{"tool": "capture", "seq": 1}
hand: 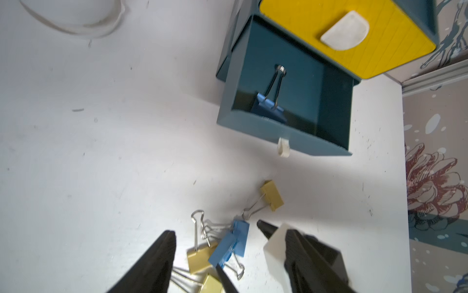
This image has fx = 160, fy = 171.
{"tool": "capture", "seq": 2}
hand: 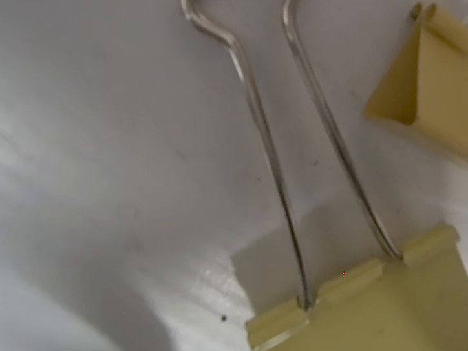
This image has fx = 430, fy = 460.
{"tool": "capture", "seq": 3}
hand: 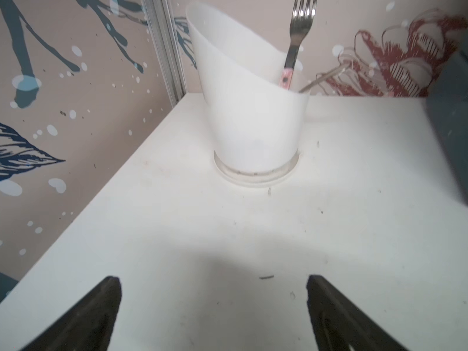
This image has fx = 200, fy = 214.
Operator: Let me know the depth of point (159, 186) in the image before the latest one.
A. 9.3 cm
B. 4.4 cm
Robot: A.
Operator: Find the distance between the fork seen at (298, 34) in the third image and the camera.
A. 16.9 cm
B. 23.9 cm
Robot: B.
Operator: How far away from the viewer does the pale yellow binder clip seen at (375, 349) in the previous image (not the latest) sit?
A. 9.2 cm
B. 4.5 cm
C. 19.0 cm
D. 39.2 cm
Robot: A.
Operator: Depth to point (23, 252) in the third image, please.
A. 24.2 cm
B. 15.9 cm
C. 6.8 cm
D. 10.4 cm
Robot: A.
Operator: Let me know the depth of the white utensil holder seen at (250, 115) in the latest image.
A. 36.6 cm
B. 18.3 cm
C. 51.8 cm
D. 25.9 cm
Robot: B.
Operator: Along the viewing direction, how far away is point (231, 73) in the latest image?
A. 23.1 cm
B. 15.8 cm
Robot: B.
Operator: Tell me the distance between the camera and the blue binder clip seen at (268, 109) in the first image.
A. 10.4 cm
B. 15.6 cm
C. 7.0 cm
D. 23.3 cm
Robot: D.
